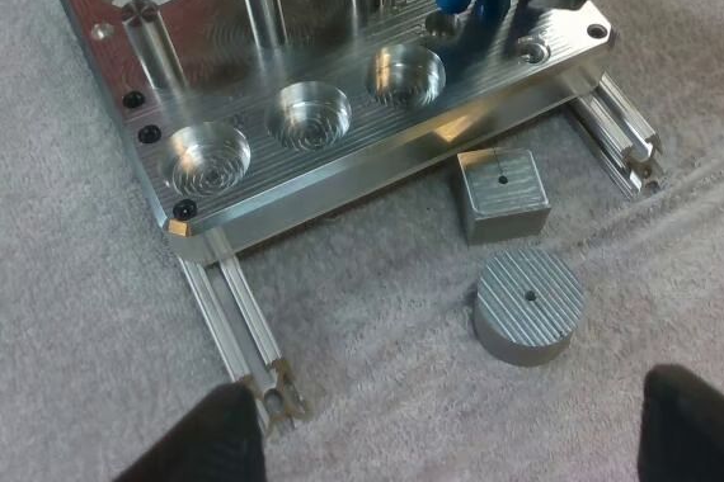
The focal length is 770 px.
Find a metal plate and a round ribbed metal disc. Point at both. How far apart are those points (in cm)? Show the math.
Metal plate: pixel (267, 155), depth ≈ 35.9 cm
Round ribbed metal disc: pixel (529, 305), depth ≈ 35.5 cm
Offset across the image ≈ 13.9 cm
Depth offset = 35.9 − 35.5 = 0.4 cm
Distance = √(offset across the image² + depth offset²) = √(13.9² + 0.4²) = 13.9 cm
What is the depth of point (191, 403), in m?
0.36
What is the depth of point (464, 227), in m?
0.40
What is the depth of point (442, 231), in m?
0.40
